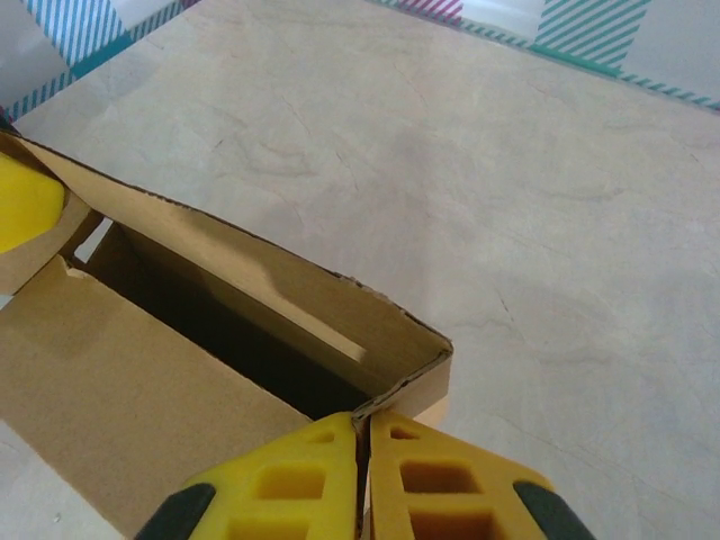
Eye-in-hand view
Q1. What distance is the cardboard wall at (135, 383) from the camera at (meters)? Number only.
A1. 0.133

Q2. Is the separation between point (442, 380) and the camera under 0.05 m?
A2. no

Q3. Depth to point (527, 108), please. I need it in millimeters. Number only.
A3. 392

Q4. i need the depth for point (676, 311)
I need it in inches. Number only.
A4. 11.1

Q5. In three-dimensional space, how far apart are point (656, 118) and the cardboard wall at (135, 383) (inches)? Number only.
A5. 17.0

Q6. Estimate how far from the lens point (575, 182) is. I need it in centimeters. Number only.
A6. 34.4

